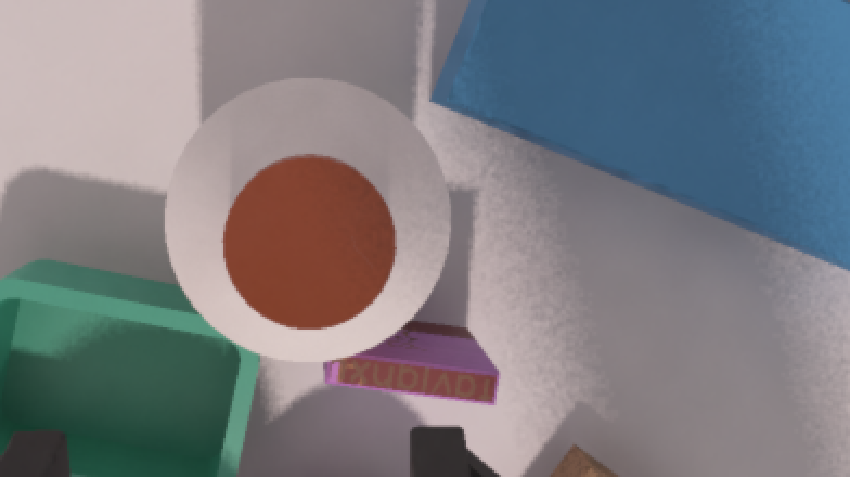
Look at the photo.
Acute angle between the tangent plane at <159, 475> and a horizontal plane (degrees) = 90
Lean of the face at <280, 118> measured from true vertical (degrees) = 34
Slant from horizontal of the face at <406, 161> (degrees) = 56
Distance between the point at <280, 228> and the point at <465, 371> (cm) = 9.1
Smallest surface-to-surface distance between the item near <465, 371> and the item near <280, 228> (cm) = 0.5
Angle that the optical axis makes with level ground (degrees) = 81
